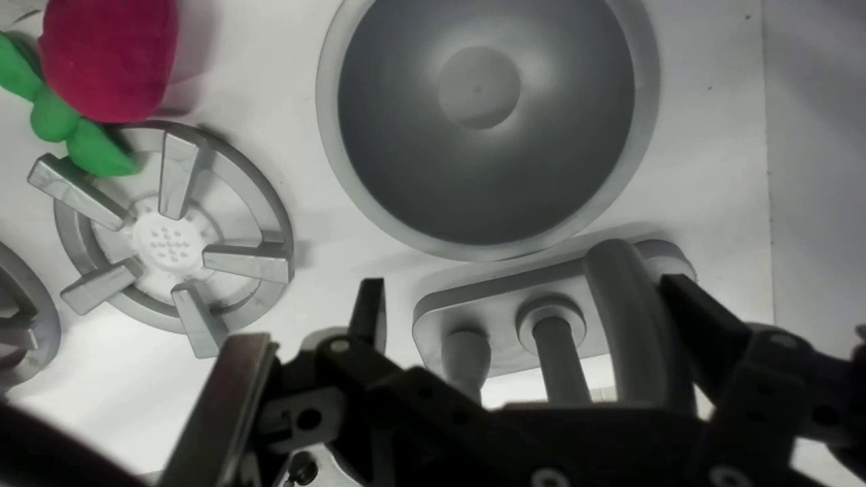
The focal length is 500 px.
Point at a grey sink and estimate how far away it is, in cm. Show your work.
Location: (487, 197)
Edge pixels: (319, 130), (653, 130)
Size in pixels = 653 - 319 = 334 px
Real size ~ 16.0 cm
Depth = focal length * real size / size in pixels = 500 * 16.0 / 334 = 24.0 cm
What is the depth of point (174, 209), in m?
0.252
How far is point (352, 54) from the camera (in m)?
0.229
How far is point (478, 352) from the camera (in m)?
0.270
